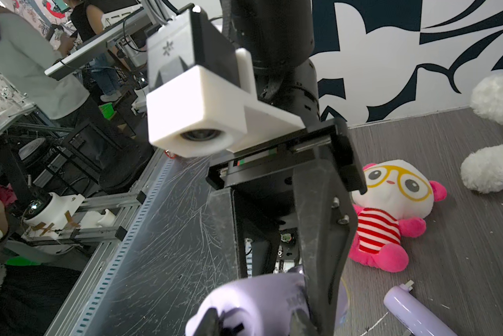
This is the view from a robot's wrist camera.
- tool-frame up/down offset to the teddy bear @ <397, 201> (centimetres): down by 13
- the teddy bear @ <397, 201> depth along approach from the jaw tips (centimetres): 29
